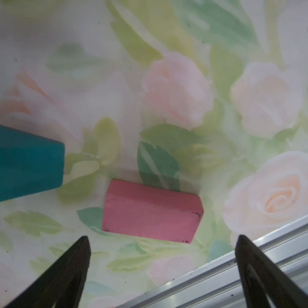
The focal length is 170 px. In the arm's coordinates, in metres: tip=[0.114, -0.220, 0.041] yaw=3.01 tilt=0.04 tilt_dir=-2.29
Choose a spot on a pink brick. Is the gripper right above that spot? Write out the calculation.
Pink brick: at (150, 210)
Going straight down, the gripper lands at: (164, 225)
Gap right in the picture ≈ -0.009 m
Gap up in the picture ≈ 0.011 m
Picture right, in the arm's axes = (cos(yaw), sin(yaw)) = (cos(3.01), sin(3.01)) = (-0.991, 0.131)
Picture up, in the arm's axes = (-sin(yaw), cos(yaw)) = (-0.131, -0.991)
Move = gap right * picture right + gap up * picture up = -0.009 * (-0.991, 0.131) + 0.011 * (-0.131, -0.991) = (0.007, -0.012) m
Goal = tip + move = (0.114, -0.220) + (0.007, -0.012) = (0.121, -0.232) m
Length of the move = sqrt(0.007^2 + (-0.012)^2) = 0.014 m
Lined up (within 0.02 m)? 0.014 < 0.02, so yes
